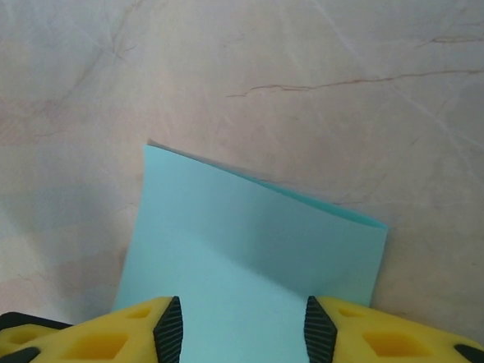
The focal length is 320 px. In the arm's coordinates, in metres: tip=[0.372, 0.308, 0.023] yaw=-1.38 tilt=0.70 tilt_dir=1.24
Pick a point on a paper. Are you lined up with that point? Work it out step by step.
Paper: at (251, 246)
Spot straight below the gripper: (265, 297)
Offset right in the image ≈ -0.005 m
Offset up in the image ≈ 0.015 m
Image right, in the arm's axes = (cos(yaw), sin(yaw)) = (cos(-1.38), sin(-1.38)) = (0.190, -0.982)
Image up, in the arm's axes = (-sin(yaw), cos(yaw)) = (0.982, 0.190)
Move = offset right * image right + offset up * image up = -0.005 * (0.190, -0.982) + 0.015 * (0.982, 0.190) = (0.014, 0.008) m
New position = tip + move = (0.372, 0.308) + (0.014, 0.008) = (0.386, 0.316) m
Distance to move = sqrt(0.014^2 + 0.008^2) = 0.016 m
Lined up (within 0.02 m)? 0.016 < 0.02, so yes
